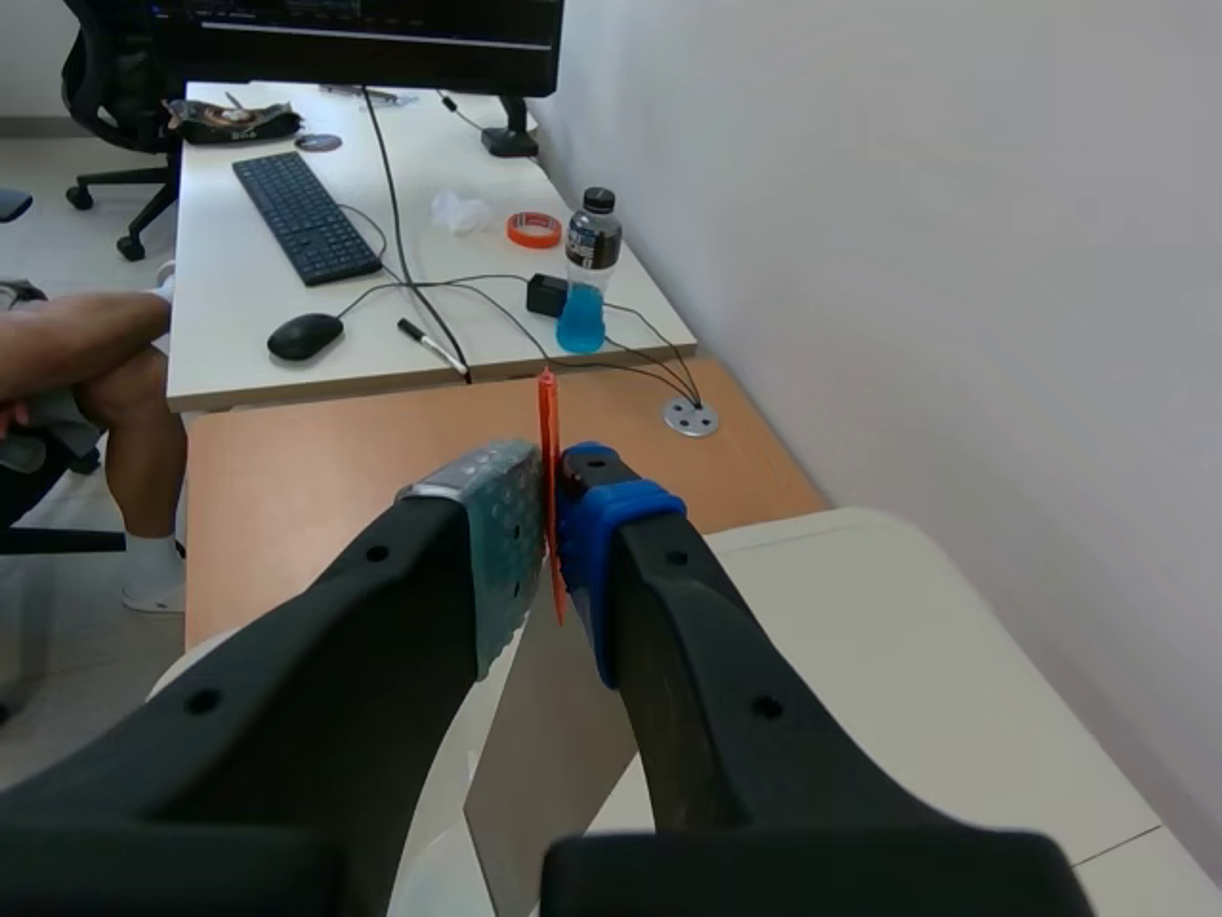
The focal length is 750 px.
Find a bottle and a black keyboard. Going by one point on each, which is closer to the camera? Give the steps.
Bottle: pixel (596, 234), depth ≈ 92.0 cm
Black keyboard: pixel (325, 247), depth ≈ 111.3 cm
Comparison: 92.0 < 111.3
Closer: bottle
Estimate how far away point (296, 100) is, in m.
1.518
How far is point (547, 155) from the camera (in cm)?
164.9
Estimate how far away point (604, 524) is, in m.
0.102
